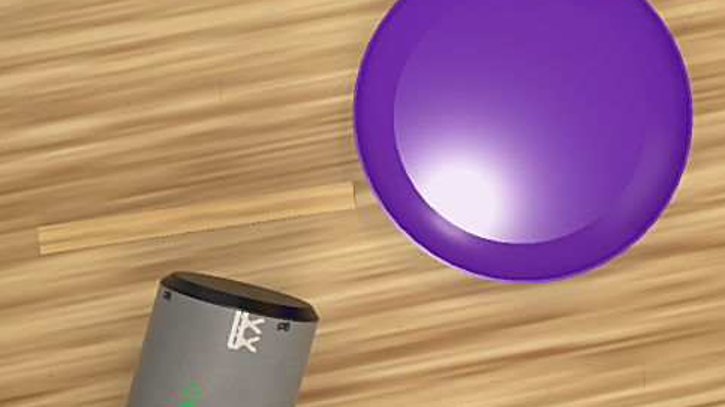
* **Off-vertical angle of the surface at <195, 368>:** 84 degrees
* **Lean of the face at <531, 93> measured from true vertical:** 90 degrees
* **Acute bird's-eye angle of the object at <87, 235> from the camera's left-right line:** 8 degrees
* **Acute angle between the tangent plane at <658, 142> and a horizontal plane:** 23 degrees
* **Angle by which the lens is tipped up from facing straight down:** 5 degrees
